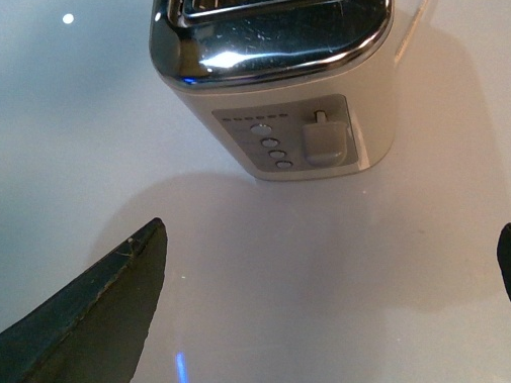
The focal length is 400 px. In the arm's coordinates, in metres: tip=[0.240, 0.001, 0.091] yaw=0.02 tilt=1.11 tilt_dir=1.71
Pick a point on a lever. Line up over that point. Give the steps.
Lever: at (324, 140)
Going straight down, the gripper lands at: (385, 347)
Error right in the image ≈ -0.020 m
Error up in the image ≈ 0.103 m
Image right, in the arm's axes = (cos(yaw), sin(yaw)) = (cos(0.02), sin(0.02)) = (1.000, 0.020)
Image up, in the arm's axes = (-sin(yaw), cos(yaw)) = (-0.020, 1.000)
Move = error right * image right + error up * image up = -0.020 * (1.000, 0.020) + 0.103 * (-0.020, 1.000) = (-0.022, 0.103) m
Goal = tip + move = (0.240, 0.001) + (-0.022, 0.103) = (0.218, 0.104) m
Length of the move = sqrt((-0.022)^2 + 0.103^2) = 0.105 m
Already lined up (within 0.02 m)? 0.105 >= 0.02, so no
